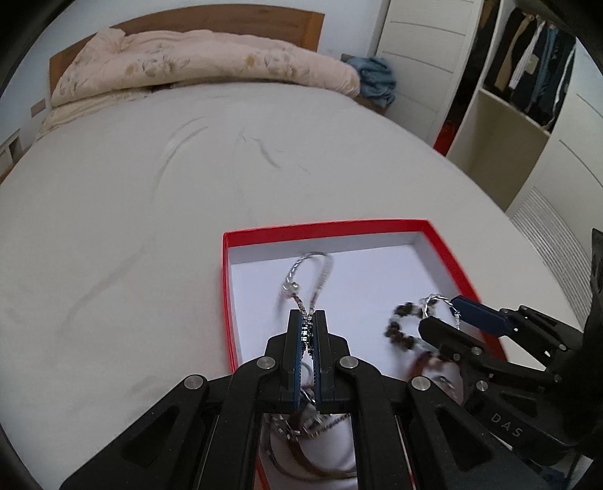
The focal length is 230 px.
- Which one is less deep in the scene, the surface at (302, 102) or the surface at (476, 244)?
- The surface at (476, 244).
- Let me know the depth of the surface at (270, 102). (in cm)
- Roughly 58.3 centimetres.
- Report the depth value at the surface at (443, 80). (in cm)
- Roughly 86.1 centimetres.
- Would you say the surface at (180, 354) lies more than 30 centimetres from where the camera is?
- No.
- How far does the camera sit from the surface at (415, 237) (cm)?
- Roughly 23.6 centimetres.
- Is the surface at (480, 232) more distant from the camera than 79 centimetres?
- No.
